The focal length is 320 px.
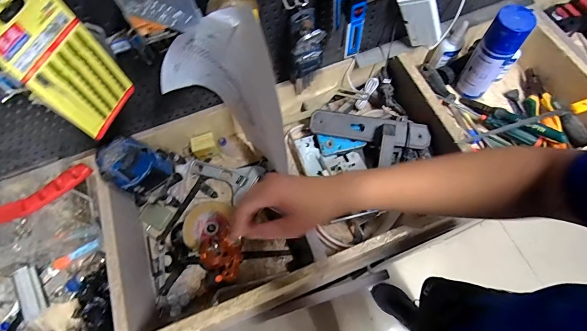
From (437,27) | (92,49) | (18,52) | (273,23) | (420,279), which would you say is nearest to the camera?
(18,52)

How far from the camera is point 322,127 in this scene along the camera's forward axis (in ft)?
2.136

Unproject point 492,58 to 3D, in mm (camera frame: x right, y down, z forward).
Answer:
(374, -202, 587)

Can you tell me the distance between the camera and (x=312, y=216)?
0.392 m

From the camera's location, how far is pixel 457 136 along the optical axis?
56.6 cm

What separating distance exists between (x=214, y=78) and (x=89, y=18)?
0.609 ft

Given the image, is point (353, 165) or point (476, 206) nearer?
point (476, 206)

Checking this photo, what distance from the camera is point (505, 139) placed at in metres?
0.651

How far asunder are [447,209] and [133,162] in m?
0.476

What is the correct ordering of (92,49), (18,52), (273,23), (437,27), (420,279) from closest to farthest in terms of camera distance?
(18,52) < (92,49) < (273,23) < (437,27) < (420,279)

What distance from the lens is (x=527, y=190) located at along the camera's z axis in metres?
0.358

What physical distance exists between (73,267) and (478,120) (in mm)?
852

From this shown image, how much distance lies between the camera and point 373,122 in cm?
63.2

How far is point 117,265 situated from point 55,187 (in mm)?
167

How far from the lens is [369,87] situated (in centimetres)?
68.9

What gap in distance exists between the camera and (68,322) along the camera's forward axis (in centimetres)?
60.1

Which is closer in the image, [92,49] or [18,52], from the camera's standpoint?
[18,52]

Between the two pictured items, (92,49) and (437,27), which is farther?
(437,27)

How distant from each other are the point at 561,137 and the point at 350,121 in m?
0.393

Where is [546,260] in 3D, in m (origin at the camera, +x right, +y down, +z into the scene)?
(0.975, 0.363, 1.235)

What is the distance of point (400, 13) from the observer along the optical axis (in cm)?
54.4

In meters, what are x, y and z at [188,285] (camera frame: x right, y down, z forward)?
(-0.188, 0.214, 0.603)

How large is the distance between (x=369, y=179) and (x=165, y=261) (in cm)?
43.4
